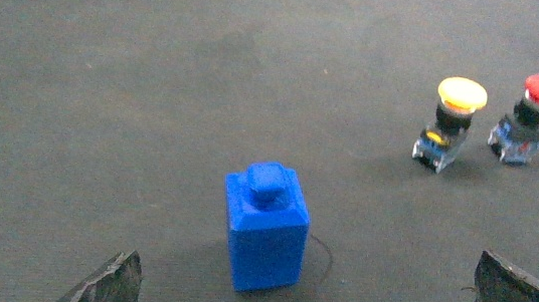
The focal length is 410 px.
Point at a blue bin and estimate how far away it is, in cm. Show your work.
Pixel: (268, 219)
Edge pixels: (227, 228), (308, 223)
Size in pixels = √((308 - 227)² + (228 - 223)²) = 81 px
Actual size ≈ 4.7 cm
Depth = focal length × actual size / size in pixels = 410 × 4.7 / 81 = 23.8 cm
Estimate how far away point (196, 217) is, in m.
0.32
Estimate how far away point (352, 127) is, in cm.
41.9
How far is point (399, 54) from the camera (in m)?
0.56
